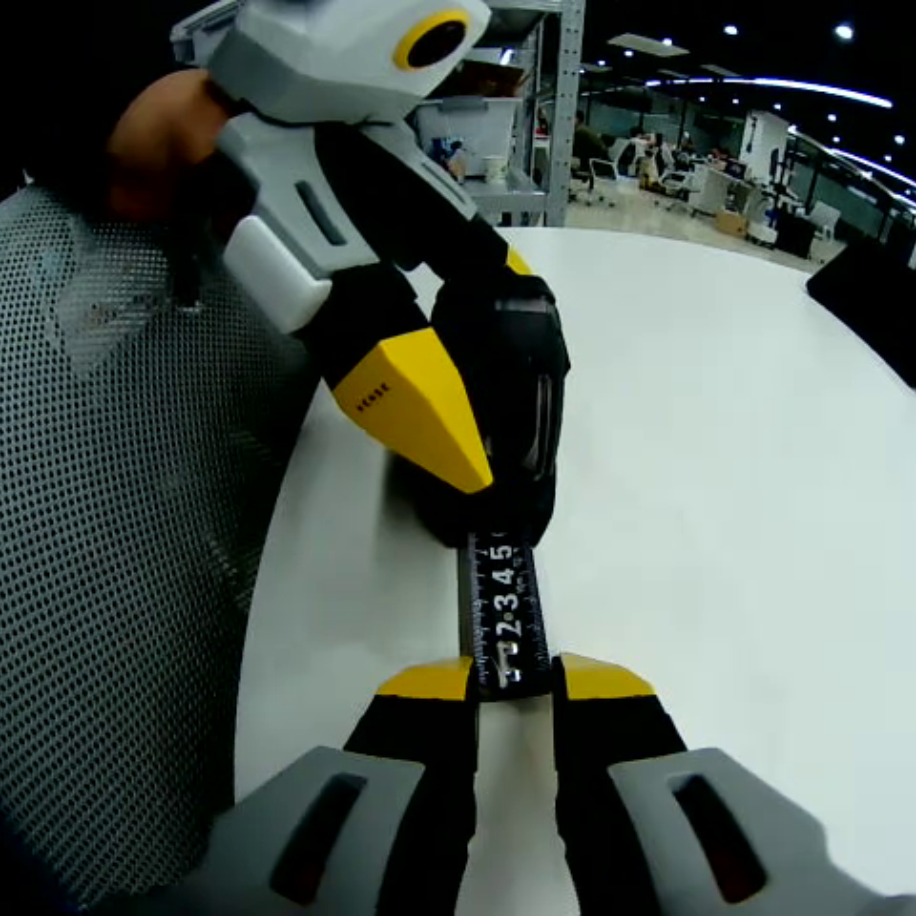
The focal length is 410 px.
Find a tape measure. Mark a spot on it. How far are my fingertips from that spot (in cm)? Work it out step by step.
Where the fingertips would meet: at (516, 654), depth ≈ 12.5 cm
Tape measure: at (499, 582), depth ≈ 13.2 cm
Forward = object depth - fingertip depth = 13.2 - 12.5 = 0.7 cm
Right of the fingertips ≈ -0.6 cm
Down from the fingertips ≈ -2.4 cm
Total distance = sqrt(forward^2 + right^2 + down^2) = sqrt(0.7^2 + (-0.6)^2 + (-2.4)^2) = 2.6 cm
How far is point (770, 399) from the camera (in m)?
0.228
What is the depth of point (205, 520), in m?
0.141
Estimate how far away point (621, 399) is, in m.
0.218
